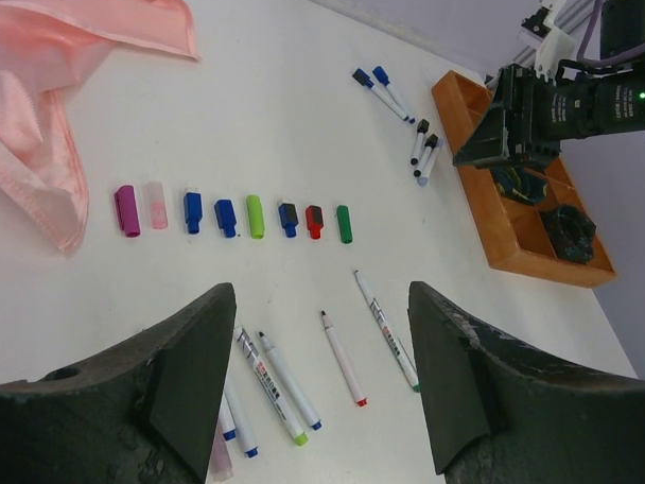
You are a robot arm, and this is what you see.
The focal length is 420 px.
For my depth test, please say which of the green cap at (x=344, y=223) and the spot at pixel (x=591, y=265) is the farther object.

The spot at pixel (x=591, y=265) is more distant.

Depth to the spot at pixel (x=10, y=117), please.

The camera is 26.0 centimetres from the spot at pixel (x=10, y=117).

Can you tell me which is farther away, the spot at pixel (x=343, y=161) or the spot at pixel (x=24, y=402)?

The spot at pixel (x=343, y=161), I'd say.

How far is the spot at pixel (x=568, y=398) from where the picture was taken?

I'd estimate 5.1 centimetres.

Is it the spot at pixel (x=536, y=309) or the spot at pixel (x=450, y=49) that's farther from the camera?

The spot at pixel (x=450, y=49), I'd say.

